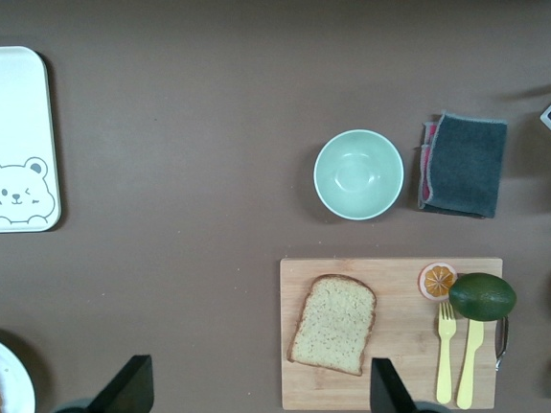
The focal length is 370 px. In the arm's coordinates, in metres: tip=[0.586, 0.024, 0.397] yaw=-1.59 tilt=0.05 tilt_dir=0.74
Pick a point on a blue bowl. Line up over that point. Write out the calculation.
Blue bowl: at (358, 172)
Spot straight below the gripper: (288, 249)
Gap right in the picture ≈ 0.103 m
Gap up in the picture ≈ 0.112 m
Picture right, in the arm's axes = (cos(yaw), sin(yaw)) = (cos(-1.59), sin(-1.59)) = (-0.019, -1.000)
Picture up, in the arm's axes = (-sin(yaw), cos(yaw)) = (1.000, -0.019)
Move = gap right × picture right + gap up × picture up = 0.103 × (-0.019, -1.000) + 0.112 × (1.000, -0.019) = (0.110, -0.105) m
New position = tip + move = (0.586, 0.024) + (0.110, -0.105) = (0.696, -0.081) m
Length of the move = √(0.110² + (-0.105)²) = 0.152 m
Lined up before the move (within 0.02 m)? 0.152 ≥ 0.02, so no
